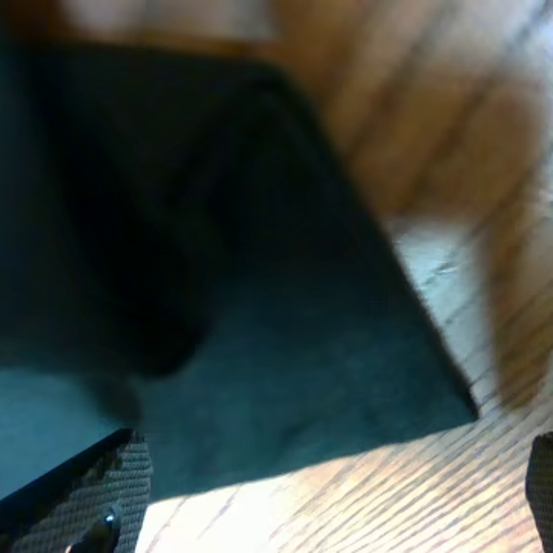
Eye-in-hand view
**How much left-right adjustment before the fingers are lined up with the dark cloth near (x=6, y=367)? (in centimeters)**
left by 6.2 centimeters

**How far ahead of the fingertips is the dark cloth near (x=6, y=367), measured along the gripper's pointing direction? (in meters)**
0.005 meters

